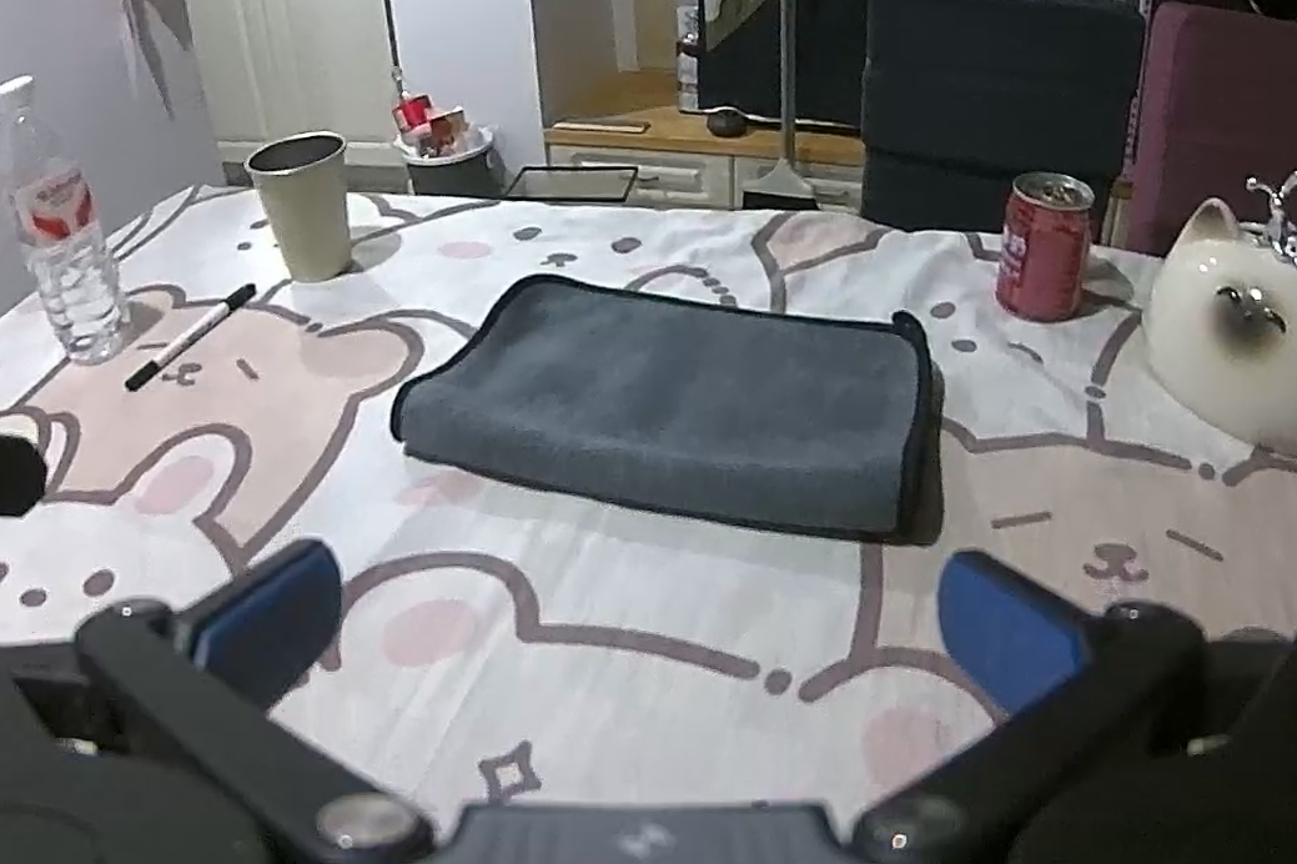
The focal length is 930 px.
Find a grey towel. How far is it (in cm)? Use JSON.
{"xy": [693, 408], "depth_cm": 54.2}
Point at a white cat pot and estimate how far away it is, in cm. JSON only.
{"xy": [1262, 335], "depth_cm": 45.8}
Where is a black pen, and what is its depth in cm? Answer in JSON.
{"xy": [242, 296], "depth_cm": 70.2}
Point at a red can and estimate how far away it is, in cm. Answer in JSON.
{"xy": [1047, 229], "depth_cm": 57.9}
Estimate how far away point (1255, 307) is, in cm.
46.3
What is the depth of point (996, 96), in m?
1.17
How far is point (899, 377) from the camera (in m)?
0.56
